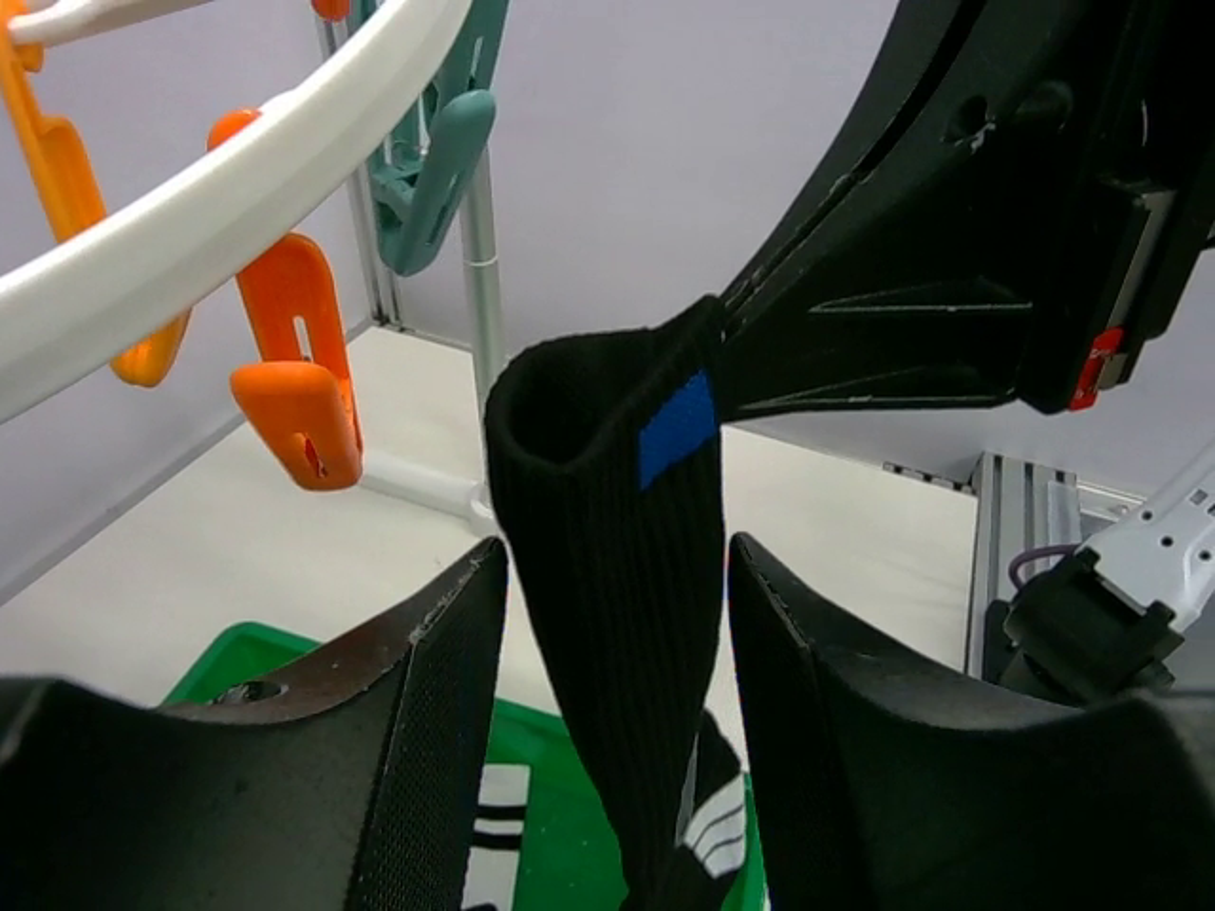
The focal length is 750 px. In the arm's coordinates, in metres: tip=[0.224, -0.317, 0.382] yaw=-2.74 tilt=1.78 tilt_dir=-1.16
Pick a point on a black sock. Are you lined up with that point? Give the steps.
Black sock: at (608, 437)
Spot straight below the gripper: (610, 551)
Gap right in the picture ≈ 0.000 m
Gap up in the picture ≈ -0.001 m
Picture right, in the arm's axes = (cos(yaw), sin(yaw)) = (cos(-2.74), sin(-2.74)) = (-0.920, -0.391)
Picture up, in the arm's axes = (-sin(yaw), cos(yaw)) = (0.391, -0.920)
Move = gap right · picture right + gap up · picture up = 0.000 · (-0.920, -0.391) + (-0.001) · (0.391, -0.920) = (0.000, 0.001) m
Goal = tip + move = (0.224, -0.317) + (0.000, 0.001) = (0.224, -0.316) m
Length of the move = √(0.000² + 0.001²) = 0.001 m
Lined up (within 0.02 m)? 0.001 < 0.02, so yes
